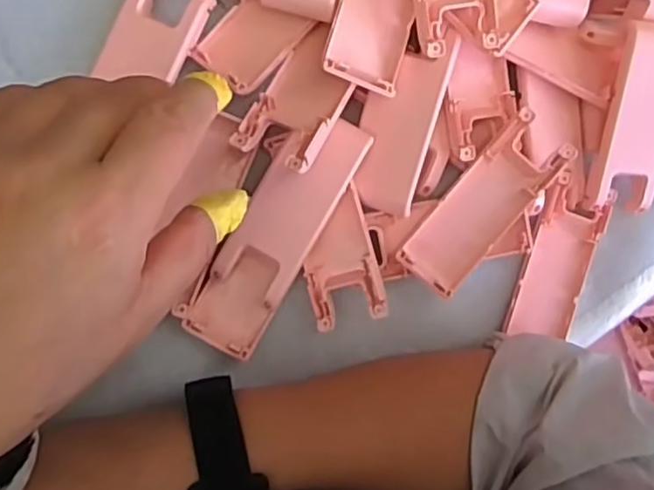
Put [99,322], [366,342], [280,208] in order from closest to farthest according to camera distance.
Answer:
[99,322]
[280,208]
[366,342]

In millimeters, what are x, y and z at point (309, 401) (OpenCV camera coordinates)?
(-8, 75, 320)

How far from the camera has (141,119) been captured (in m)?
0.206

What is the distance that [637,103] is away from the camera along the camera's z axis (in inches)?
14.31

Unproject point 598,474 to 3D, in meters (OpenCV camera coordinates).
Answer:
(0.113, 0.096, 0.275)

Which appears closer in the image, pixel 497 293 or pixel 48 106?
pixel 48 106

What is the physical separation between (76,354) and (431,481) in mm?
184

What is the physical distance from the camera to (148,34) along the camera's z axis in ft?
1.076

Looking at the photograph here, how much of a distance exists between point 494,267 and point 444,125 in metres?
0.088

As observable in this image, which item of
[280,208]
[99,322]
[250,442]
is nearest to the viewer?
[99,322]

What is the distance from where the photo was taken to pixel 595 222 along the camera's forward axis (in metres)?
0.378

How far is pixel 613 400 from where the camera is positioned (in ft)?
0.955

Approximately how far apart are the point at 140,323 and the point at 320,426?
0.125 metres

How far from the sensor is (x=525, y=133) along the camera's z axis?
1.184ft

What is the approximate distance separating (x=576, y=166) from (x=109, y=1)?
10.39 inches

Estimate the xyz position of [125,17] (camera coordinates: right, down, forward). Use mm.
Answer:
(-97, -110, 328)

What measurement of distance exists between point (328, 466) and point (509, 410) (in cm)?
8.7

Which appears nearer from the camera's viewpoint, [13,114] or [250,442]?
[13,114]

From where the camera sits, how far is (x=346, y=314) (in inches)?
14.47

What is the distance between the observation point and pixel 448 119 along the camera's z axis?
1.157 ft

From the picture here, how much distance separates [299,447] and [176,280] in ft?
0.383

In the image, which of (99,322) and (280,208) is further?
(280,208)

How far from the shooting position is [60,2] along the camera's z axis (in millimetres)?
334
